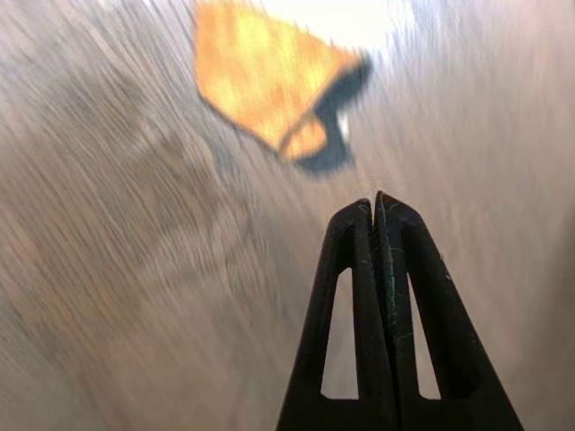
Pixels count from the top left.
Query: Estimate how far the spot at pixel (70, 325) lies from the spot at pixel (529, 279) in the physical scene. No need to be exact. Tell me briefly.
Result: About 47 cm, straight-line.
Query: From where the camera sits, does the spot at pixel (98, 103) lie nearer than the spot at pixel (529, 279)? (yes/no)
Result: yes
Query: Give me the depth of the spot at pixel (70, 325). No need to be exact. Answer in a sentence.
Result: I'd say 55 cm.
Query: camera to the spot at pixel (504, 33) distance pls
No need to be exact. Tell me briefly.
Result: Looks like 53 cm.
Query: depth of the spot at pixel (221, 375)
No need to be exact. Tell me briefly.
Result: Roughly 58 cm.
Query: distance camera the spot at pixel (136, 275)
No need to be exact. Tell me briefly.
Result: Looks like 55 cm.
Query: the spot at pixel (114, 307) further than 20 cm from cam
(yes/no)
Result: yes
